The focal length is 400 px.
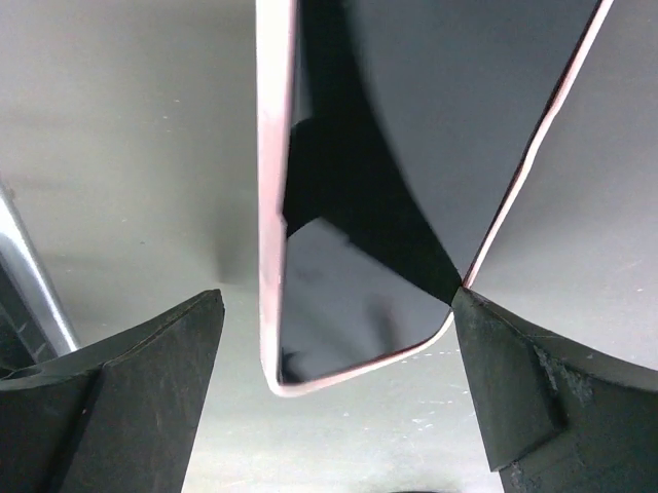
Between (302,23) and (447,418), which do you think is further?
(447,418)

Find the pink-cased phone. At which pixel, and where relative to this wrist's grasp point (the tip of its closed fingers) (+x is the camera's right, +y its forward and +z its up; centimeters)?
[411, 123], offset (2.0, -3.9, 5.3)

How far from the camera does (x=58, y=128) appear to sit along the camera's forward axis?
0.369 ft

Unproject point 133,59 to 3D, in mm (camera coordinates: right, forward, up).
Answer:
(-51, 100, 48)

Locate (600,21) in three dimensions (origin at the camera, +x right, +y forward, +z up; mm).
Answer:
(64, 96, 54)

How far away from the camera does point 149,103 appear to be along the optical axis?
0.355 feet

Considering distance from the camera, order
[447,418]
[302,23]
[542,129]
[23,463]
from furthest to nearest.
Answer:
[447,418], [542,129], [302,23], [23,463]

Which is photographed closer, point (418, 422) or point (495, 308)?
point (495, 308)

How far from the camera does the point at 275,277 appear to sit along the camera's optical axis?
14.6 cm

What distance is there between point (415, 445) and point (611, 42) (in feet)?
0.81

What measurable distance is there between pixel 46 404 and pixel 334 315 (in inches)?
4.27

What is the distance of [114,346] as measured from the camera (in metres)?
0.09

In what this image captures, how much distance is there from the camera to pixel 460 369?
0.20m

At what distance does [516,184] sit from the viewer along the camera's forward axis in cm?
12.7

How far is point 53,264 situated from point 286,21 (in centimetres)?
12.4

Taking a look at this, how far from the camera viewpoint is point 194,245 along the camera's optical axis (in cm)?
14.3

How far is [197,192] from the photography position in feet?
0.42

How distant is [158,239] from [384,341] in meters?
0.10
